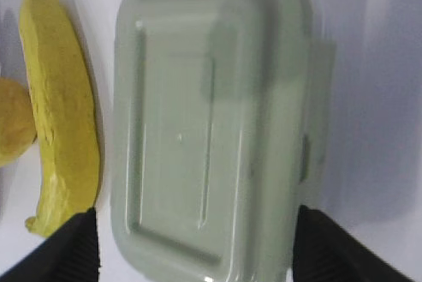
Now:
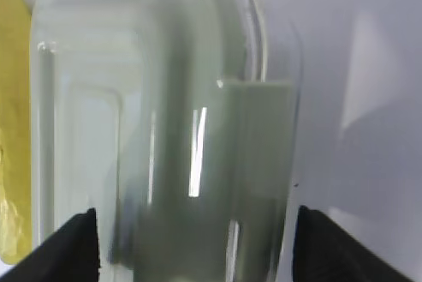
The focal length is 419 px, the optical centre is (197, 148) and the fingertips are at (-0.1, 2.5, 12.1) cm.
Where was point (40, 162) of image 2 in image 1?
[132, 118]
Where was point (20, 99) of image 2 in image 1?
[66, 87]
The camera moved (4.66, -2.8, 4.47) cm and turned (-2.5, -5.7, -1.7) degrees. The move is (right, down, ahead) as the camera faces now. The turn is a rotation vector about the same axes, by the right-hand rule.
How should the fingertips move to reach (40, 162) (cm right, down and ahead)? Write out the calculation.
Match in image 1: (132, 118)
Lens distortion: small
With the camera's turn undone = (132, 118) rotated by (2.5, 5.7, 1.7) degrees = (175, 99)
Shift in x = 175 − 40 = 135 px
Pixels from centre = 175 − 197 = -22 px
Depth = (focal length × move right − pixels from centre × move ahead) ÷ shift = (419 × 4.66 − (-22) × 4.47) ÷ 135 = (1952.54 − (-98.34)) ÷ 135 = 2050.88 ÷ 135 = 15.2 cm
Right of the camera = (x − centre x) × depth ÷ focal length = (40 − 197) × 15.2 ÷ 419 = -5.7 cm
Down from the camera = (y − centre y) × depth ÷ focal length = (162 − 148) × 15.2 ÷ 419 = 0.5 cm
Offset = (right, down, depth) − fingertips = (-5.7, 0.5, 15.2) − (-0.1, 2.5, 12.1) = (-5.6, -2.0, 3.1) cm
Would the fingertips close on that exact spot? no
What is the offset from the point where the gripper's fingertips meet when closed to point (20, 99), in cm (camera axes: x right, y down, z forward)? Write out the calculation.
Match in image 1: (66, 87)
Lens distortion: small
With the camera's turn undone = (66, 87) rotated by (2.5, 5.7, 1.7) degrees = (112, 67)
Shift in x = 112 − 20 = 92 px
Pixels from centre = 112 − 197 = -85 px
Depth = (focal length × move right − pixels from centre × move ahead) ÷ shift = (419 × 4.66 − (-85) × 4.47) ÷ 92 = (1952.54 − (-379.95)) ÷ 92 = 2332.49 ÷ 92 = 25.4 cm
Right of the camera = (x − centre x) × depth ÷ focal length = (20 − 197) × 25.4 ÷ 419 = -10.7 cm
Down from the camera = (y − centre y) × depth ÷ focal length = (99 − 148) × 25.4 ÷ 419 = -3.0 cm
Offset = (right, down, depth) − fingertips = (-10.7, -3.0, 25.4) − (-0.1, 2.5, 12.1) = (-10.6, -5.5, 13.3) cm
Would the fingertips close on that exact spot? no
